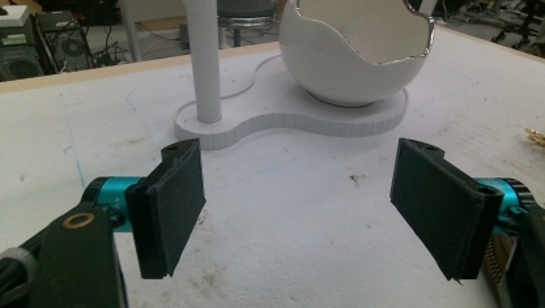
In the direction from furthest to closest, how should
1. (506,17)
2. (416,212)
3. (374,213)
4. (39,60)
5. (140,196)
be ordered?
(506,17) > (39,60) > (374,213) > (416,212) > (140,196)

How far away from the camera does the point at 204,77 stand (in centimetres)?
21.5

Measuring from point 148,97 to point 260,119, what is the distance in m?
0.123

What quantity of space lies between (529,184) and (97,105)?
38.7cm

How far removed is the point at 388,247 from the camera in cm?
17.5

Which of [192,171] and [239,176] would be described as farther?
[239,176]

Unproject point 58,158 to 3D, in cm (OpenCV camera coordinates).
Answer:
(-16.1, 0.3, 21.1)

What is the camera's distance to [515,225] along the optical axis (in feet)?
0.225

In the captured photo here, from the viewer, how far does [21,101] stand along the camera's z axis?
0.266 meters

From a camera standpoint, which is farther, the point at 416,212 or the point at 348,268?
the point at 348,268

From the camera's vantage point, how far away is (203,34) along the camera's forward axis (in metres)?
0.195

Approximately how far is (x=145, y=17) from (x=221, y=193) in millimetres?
1741

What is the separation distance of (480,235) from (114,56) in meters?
2.062

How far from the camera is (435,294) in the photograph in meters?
0.154

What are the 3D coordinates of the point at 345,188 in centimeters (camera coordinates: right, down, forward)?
(5.4, 2.6, 21.1)

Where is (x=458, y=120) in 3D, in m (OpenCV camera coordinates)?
(0.198, -0.036, 0.300)

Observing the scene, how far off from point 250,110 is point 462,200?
207mm

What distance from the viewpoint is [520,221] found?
68mm

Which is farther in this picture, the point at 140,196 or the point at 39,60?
the point at 39,60

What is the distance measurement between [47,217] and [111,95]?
152mm

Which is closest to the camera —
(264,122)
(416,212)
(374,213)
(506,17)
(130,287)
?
(416,212)

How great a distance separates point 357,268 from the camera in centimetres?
16.2

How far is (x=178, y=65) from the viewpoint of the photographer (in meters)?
0.350
